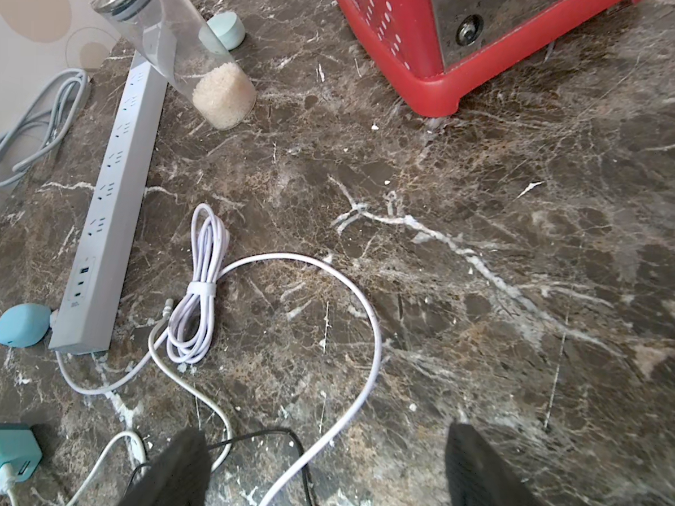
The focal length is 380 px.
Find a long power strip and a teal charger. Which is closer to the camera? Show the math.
Long power strip: pixel (96, 280), depth ~ 36.6 cm
Teal charger: pixel (5, 443), depth ~ 32.8 cm
Compare the depths: 32.8 < 36.6
Answer: teal charger
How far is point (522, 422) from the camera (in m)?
0.206
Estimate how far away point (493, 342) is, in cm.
22.8
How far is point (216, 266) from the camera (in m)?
0.323
